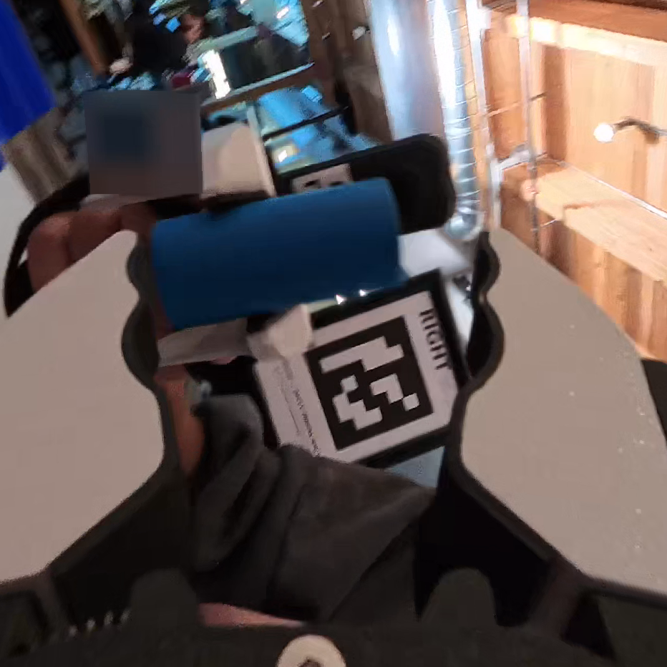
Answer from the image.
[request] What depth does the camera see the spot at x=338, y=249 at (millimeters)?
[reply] Maybe 140 mm.
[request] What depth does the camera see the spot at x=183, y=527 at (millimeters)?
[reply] Maybe 79 mm.
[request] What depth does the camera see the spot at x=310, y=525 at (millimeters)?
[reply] Maybe 480 mm.
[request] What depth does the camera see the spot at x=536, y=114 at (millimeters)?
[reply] Maybe 4447 mm.
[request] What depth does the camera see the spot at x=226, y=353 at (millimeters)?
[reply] Maybe 180 mm.
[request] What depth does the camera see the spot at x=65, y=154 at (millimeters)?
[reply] Maybe 3635 mm.
